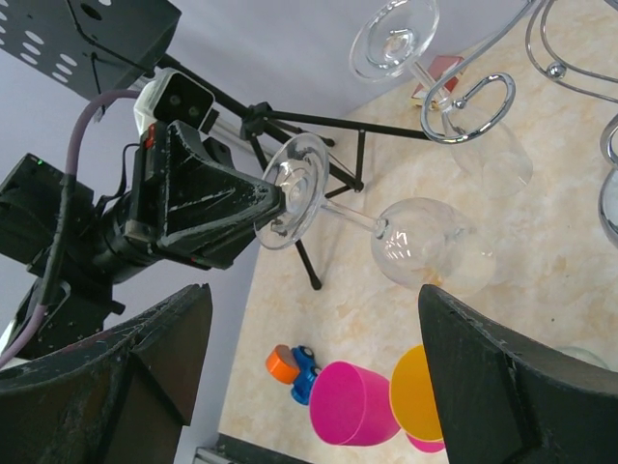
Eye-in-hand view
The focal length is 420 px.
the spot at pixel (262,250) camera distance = 1005 millimetres.
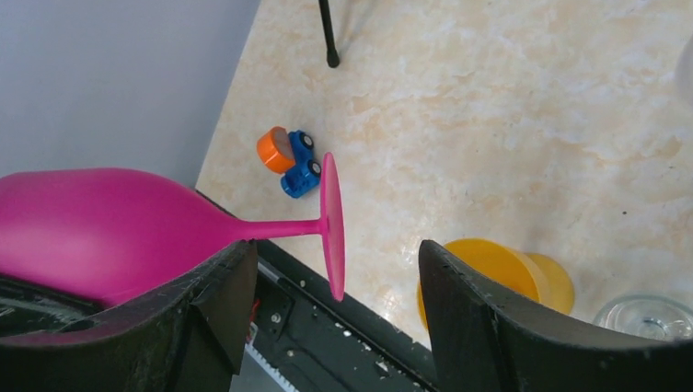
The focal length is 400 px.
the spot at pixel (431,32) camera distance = 508 millimetres.
